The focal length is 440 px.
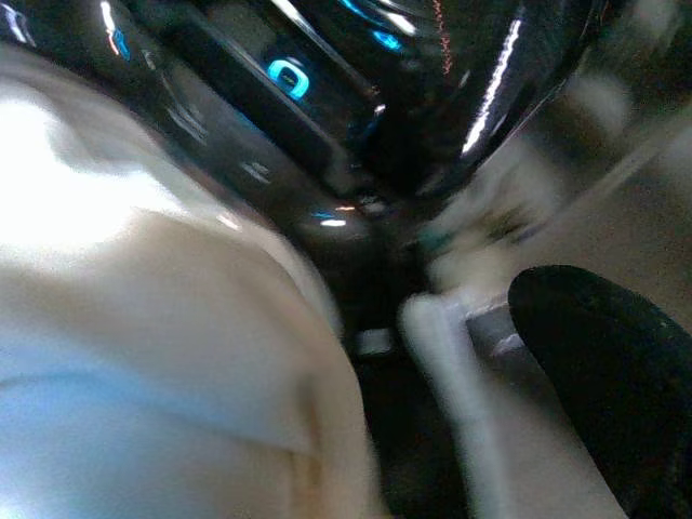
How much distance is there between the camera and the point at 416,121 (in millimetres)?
450

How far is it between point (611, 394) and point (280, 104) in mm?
439

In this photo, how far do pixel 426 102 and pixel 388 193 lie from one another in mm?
103

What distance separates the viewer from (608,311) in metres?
0.07

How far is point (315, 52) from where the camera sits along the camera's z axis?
16.97 inches

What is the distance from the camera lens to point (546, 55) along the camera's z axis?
0.43 m

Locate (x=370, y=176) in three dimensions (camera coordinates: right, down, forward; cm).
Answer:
(2.7, -8.3, 48.1)

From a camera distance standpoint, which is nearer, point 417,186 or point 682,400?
point 682,400

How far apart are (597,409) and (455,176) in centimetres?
41.7

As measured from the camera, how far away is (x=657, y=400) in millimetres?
63

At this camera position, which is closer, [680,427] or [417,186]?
[680,427]

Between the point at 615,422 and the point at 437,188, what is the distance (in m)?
0.42

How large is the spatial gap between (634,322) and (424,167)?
1.374 feet

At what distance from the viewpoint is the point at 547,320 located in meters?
0.09

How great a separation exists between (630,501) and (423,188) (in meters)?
0.43

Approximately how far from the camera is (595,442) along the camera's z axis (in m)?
0.07

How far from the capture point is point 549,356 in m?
0.09

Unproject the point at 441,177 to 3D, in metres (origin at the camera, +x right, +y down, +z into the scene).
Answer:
(0.104, -0.081, 0.473)

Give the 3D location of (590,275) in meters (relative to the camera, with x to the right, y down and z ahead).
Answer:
(0.043, 0.004, 0.076)

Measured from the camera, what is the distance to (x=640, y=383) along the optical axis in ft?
0.22
